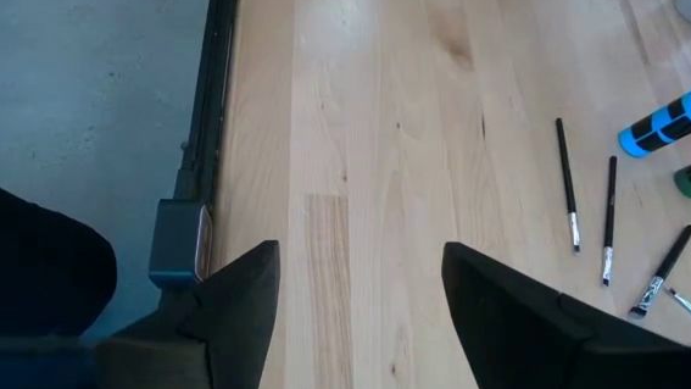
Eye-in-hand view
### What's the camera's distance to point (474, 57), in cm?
around 41.4 cm

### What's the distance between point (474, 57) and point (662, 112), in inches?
around 7.1 in

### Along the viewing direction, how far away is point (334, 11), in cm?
around 38.7 cm

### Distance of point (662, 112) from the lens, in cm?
around 38.5 cm

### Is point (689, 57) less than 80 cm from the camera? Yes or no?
yes

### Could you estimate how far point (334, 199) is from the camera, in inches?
around 12.3 in

